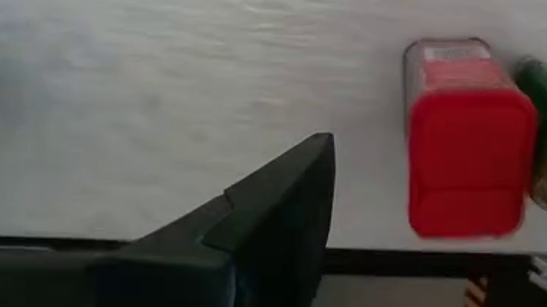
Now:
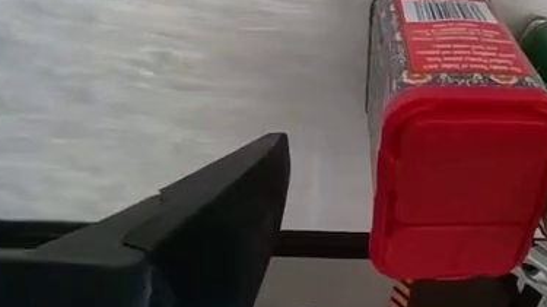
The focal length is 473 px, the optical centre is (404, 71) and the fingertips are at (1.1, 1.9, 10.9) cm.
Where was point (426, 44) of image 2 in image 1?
[438, 69]
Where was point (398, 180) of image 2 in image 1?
[423, 159]
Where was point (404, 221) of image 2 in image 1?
[430, 186]
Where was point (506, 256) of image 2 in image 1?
[507, 214]
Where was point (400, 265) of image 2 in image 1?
[430, 223]
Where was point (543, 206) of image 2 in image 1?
[527, 175]
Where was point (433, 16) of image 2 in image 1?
[446, 56]
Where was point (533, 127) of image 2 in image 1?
[509, 114]
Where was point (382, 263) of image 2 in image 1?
[417, 224]
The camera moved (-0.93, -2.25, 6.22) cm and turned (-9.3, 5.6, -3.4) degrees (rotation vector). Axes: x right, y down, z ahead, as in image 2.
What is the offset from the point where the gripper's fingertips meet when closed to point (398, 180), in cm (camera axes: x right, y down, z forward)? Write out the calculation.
Same point in image 1: (423, 159)
Lens distortion: small
Corrected for the turn = (423, 159) rotated by (9.3, -5.6, 3.4) degrees = (374, 81)
Shift in y = 81 - 180 = -99 px
Pixels from centre = 81 - 71 = 10 px
Depth = (focal length × move down - pixels from centre × move ahead) / shift = (473 × (-2.25) - 10 × 6.22) / (-99) = (-1064.25 - 62.2) / (-99) = -1126.45 / (-99) = 11.4 cm
Right of the camera = (x - centre x) × depth / focal length = (398 - 404) × 11.4 / 473 = -0.1 cm
Down from the camera = (y - centre y) × depth / focal length = (180 - 71) × 11.4 / 473 = 2.6 cm
From the fingertips = (right, down, depth) - fingertips = (-0.1, 2.6, 11.4) - (1.1, 1.9, 10.9) = (-1.2, 0.7, 0.5) cm
Is that point where the fingertips would close? yes
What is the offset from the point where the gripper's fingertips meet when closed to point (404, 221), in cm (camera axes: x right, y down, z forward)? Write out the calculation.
Same point in image 1: (430, 186)
Lens distortion: small
Corrected for the turn = (430, 186) rotated by (9.3, -5.6, 3.4) degrees = (379, 107)
Shift in y = 107 - 221 = -114 px
Pixels from centre = 107 - 71 = 36 px
Depth = (focal length × move down - pixels from centre × move ahead) / shift = (473 × (-2.25) - 36 × 6.22) / (-114) = (-1064.25 - 223.92) / (-114) = -1288.17 / (-114) = 11.3 cm
Right of the camera = (x - centre x) × depth / focal length = (404 - 404) × 11.3 / 473 = 0.0 cm
Down from the camera = (y - centre y) × depth / focal length = (221 - 71) × 11.3 / 473 = 3.6 cm
From the fingertips = (right, down, depth) - fingertips = (0.0, 3.6, 11.3) - (1.1, 1.9, 10.9) = (-1.1, 1.7, 0.4) cm
Is that point where the fingertips would close? maybe
